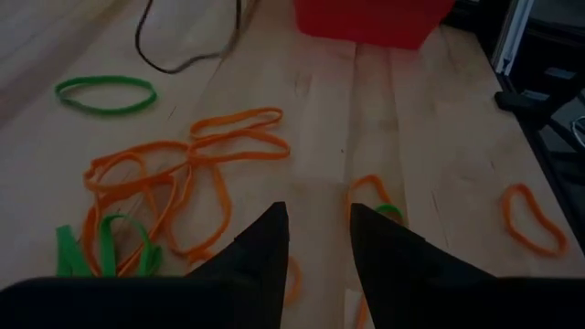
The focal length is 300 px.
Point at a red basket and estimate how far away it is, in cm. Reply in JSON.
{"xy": [388, 23], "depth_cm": 35.2}
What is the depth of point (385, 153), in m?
0.259
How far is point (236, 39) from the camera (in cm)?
32.4
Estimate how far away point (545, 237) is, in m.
0.236
